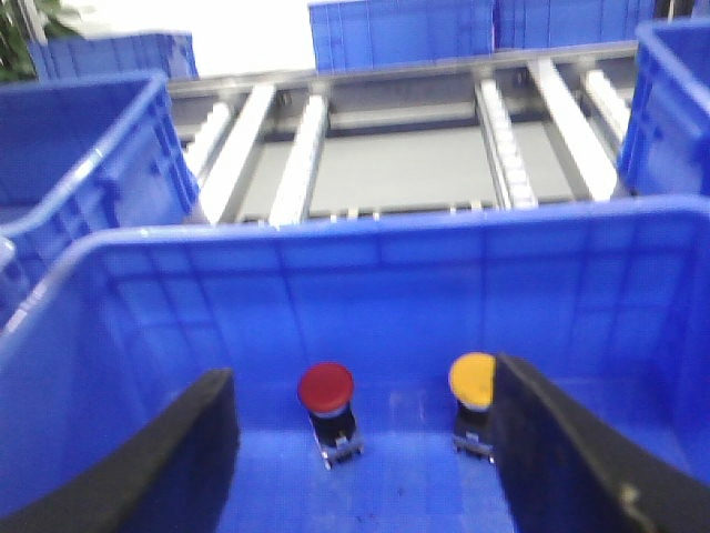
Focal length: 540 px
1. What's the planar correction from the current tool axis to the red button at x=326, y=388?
left: 2.1 cm, down: 14.4 cm
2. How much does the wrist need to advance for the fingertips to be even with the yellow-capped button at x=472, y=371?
21.4 cm
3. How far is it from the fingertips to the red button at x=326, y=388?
26.2 cm
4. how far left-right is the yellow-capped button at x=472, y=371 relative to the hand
right: 7.5 cm
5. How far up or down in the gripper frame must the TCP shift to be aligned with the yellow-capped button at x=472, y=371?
down: 12.9 cm
